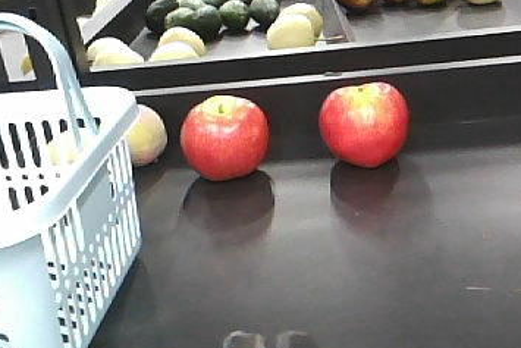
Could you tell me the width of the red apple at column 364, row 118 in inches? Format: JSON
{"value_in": 3.8}

